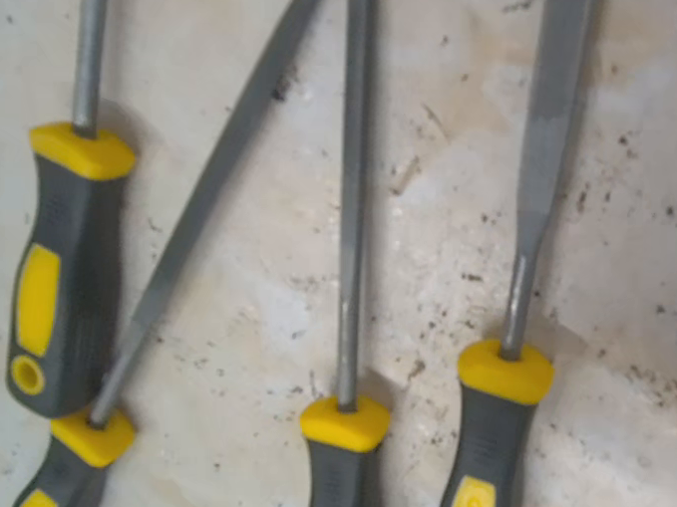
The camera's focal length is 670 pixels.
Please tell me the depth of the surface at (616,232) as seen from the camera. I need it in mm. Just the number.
105
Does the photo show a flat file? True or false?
true
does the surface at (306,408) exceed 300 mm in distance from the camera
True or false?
false
